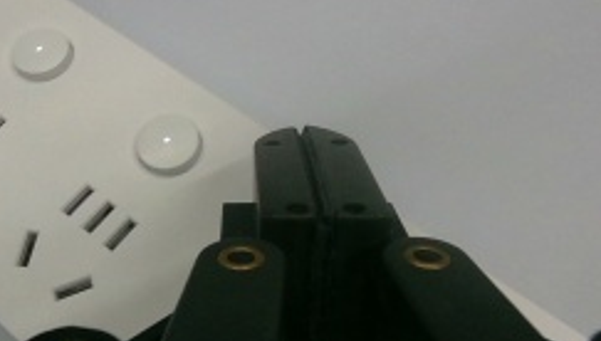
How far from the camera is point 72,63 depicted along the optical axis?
13.3cm

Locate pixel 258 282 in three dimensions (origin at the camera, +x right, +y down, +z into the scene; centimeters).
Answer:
(-0.6, 1.5, 7.0)

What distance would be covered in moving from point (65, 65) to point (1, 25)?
2.4 cm

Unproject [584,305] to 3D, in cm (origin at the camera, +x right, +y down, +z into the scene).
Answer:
(7.2, 3.4, 13.9)

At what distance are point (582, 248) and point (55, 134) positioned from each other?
0.449ft

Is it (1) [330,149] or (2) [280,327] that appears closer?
(2) [280,327]

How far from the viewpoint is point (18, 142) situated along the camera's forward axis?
121mm

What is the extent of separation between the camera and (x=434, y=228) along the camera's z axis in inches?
5.81

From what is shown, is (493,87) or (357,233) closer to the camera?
(357,233)

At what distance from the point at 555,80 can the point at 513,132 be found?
0.025 meters

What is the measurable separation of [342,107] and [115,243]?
0.275 feet

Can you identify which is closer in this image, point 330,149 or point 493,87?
point 330,149

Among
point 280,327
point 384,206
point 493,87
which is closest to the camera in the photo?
point 280,327

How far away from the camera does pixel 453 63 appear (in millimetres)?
176

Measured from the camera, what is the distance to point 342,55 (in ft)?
0.578

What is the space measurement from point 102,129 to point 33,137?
0.053 ft

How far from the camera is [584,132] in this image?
16.4cm

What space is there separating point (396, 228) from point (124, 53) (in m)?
0.086

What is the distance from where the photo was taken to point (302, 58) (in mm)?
175

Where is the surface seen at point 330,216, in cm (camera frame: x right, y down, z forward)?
(0.4, 0.7, 8.4)

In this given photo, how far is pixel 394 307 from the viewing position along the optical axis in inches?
2.89

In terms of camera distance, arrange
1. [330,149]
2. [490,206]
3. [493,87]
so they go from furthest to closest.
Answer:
[493,87] > [490,206] > [330,149]

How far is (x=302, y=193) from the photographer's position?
0.292 ft
